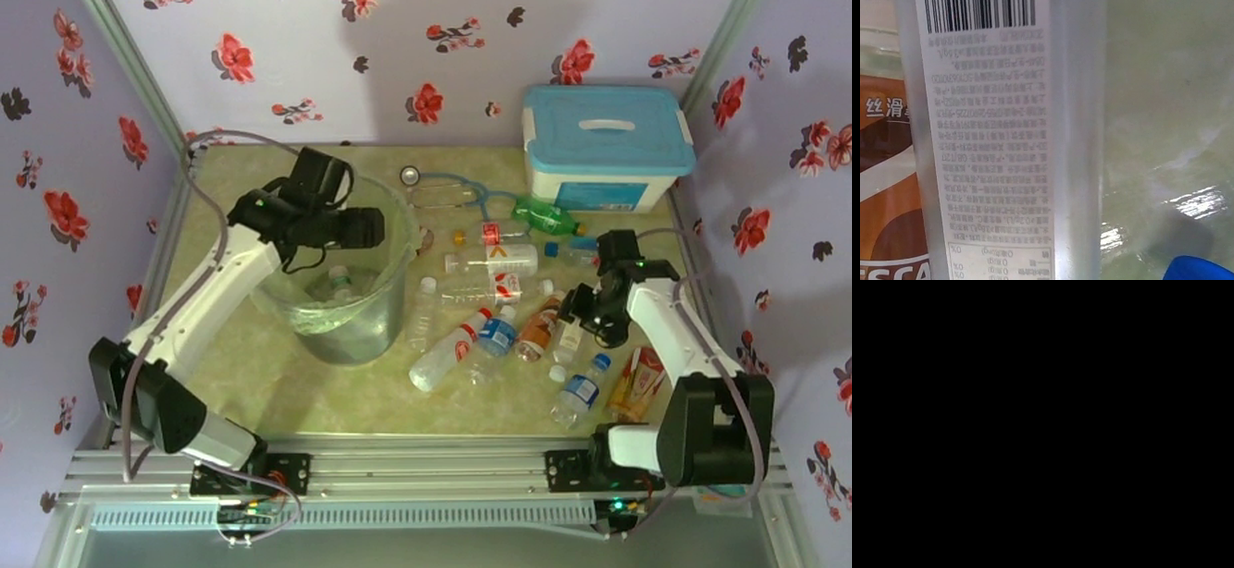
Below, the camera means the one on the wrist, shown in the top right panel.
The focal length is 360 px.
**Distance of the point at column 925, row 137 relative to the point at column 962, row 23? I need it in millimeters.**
Around 31 millimetres

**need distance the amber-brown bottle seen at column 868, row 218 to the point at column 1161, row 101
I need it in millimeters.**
Around 116 millimetres

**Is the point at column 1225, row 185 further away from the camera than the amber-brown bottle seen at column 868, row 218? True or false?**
True

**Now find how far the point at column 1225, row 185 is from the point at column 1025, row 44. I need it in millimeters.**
Around 108 millimetres

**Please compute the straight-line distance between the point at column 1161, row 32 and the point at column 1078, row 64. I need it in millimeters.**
Around 63 millimetres

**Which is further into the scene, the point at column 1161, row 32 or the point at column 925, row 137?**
The point at column 1161, row 32

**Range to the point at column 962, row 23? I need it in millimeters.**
Around 86 millimetres

